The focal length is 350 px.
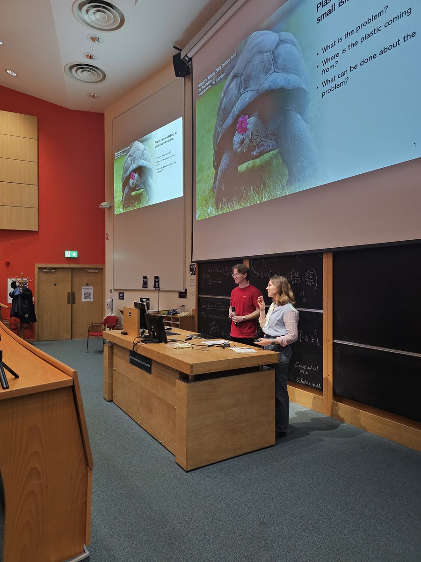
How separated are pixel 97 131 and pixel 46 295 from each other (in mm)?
4307

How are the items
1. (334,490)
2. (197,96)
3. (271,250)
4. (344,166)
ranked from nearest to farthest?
1. (334,490)
2. (344,166)
3. (271,250)
4. (197,96)

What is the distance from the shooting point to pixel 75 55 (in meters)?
6.48

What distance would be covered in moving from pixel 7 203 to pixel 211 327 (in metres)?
5.74

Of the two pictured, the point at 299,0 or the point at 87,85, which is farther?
the point at 87,85

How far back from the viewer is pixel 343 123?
3.25 meters

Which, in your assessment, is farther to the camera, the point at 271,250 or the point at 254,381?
the point at 271,250

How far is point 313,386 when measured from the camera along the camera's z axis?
372cm

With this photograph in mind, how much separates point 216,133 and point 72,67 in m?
3.94

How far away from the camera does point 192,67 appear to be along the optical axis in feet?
19.4

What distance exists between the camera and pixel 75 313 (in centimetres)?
865

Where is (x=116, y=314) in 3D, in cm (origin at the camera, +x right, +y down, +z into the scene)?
(-221, 80, 814)

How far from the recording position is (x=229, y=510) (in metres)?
2.02

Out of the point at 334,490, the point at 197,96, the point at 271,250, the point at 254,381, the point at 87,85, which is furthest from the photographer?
the point at 87,85

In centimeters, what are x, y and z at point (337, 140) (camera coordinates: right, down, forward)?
(122, -135, 331)

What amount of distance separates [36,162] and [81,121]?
1.55 meters

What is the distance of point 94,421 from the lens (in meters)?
3.40

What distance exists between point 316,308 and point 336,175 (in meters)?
1.36

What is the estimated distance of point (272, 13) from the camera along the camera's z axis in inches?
161

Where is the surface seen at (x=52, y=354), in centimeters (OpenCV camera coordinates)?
(-306, 143, 670)

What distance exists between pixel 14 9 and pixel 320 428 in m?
7.41

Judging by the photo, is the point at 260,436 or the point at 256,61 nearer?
the point at 260,436

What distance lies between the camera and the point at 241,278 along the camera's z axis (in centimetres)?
379
